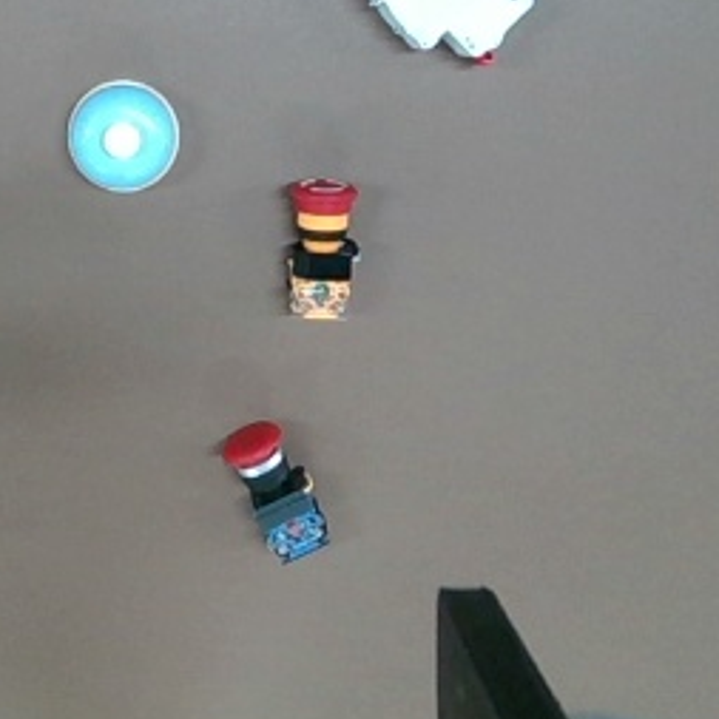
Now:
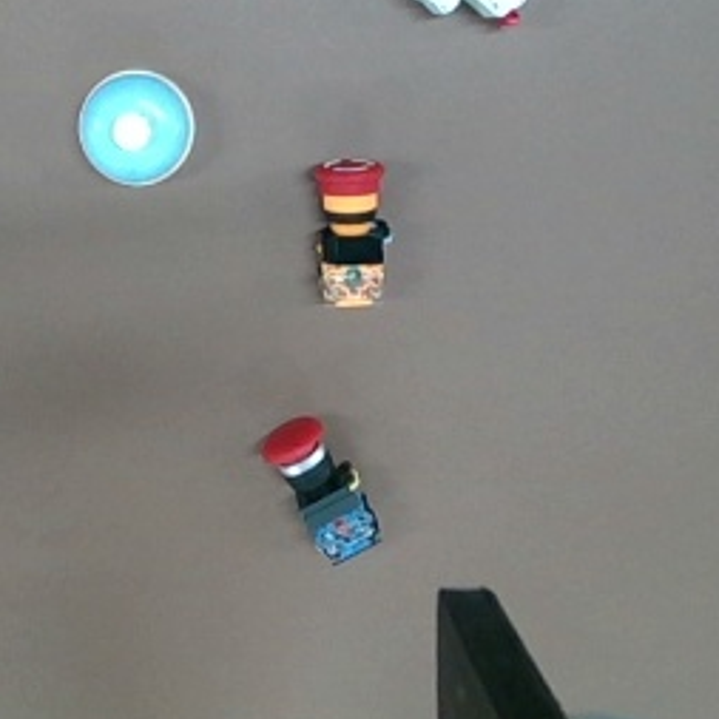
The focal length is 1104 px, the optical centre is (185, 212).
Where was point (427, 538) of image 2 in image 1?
[376, 541]
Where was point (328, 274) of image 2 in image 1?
[297, 287]
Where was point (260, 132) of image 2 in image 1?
[241, 148]
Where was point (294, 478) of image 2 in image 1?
[251, 480]
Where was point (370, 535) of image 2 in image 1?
[320, 537]
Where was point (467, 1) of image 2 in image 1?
[446, 40]
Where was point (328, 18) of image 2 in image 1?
[313, 44]
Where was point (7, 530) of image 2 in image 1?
out of view
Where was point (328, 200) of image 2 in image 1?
[302, 217]
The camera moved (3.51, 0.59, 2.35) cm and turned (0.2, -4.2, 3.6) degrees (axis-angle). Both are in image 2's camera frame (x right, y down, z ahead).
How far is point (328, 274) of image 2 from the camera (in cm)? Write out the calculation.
In image 1: (297, 287)
Lens distortion: small
Without the rotation = (297, 287) rotated by (-0.2, 4.2, -3.6) degrees = (384, 282)
Parallax in x = 384 - 328 = 56 px
Pixels from centre = 384 - 185 = 199 px
Depth = (focal length * move right - pixels from centre * move ahead) / parallax = (1104 * 3.51 - 199 * 2.35) / 56 = (3875.04 - 467.65) / 56 = 3407.39 / 56 = 60.8 cm
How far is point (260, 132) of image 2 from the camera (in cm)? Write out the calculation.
In image 1: (241, 148)
Lens distortion: small
Without the rotation = (241, 148) rotated by (-0.2, 4.2, -3.6) degrees = (318, 146)
Parallax in x = 318 - 260 = 58 px
Pixels from centre = 318 - 185 = 133 px
Depth = (focal length * move right - pixels from centre * move ahead) / parallax = (1104 * 3.51 - 133 * 2.35) / 58 = (3875.04 - 312.55) / 58 = 3562.49 / 58 = 61.4 cm
